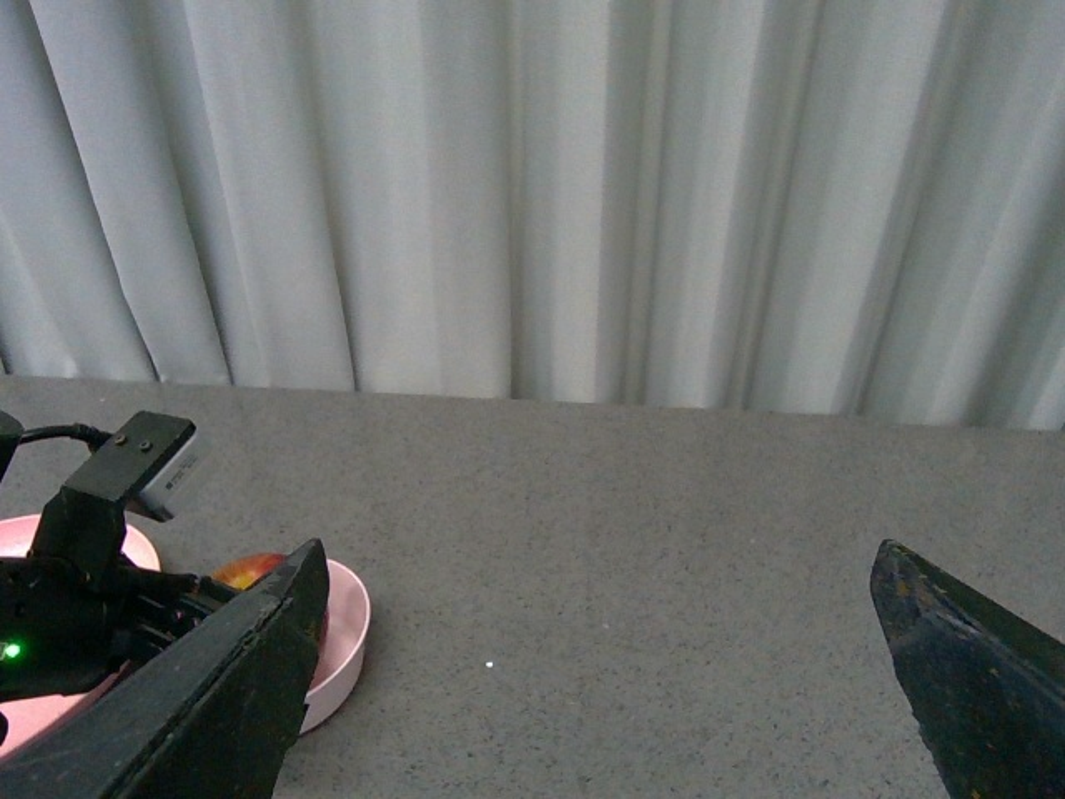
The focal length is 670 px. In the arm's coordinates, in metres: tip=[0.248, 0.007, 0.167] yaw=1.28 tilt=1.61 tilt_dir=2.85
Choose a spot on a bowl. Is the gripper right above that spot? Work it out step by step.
Bowl: pixel (343, 631)
Where the gripper would land: below the picture
Error right in the picture: about -0.137 m
Error up in the picture: about 0.236 m
Picture right, in the arm's axes = (cos(yaw), sin(yaw)) = (cos(1.28), sin(1.28)) = (0.287, 0.958)
Picture up, in the arm's axes = (-sin(yaw), cos(yaw)) = (-0.958, 0.287)
Move = error right * picture right + error up * picture up = -0.137 * (0.287, 0.958) + 0.236 * (-0.958, 0.287) = (-0.265, -0.064) m
Goal = tip + move = (0.248, 0.007) + (-0.265, -0.064) = (-0.017, -0.057) m
Distance to move = sqrt((-0.265)^2 + (-0.064)^2) = 0.273 m
Lined up (within 0.02 m)? 0.273 >= 0.02, so no
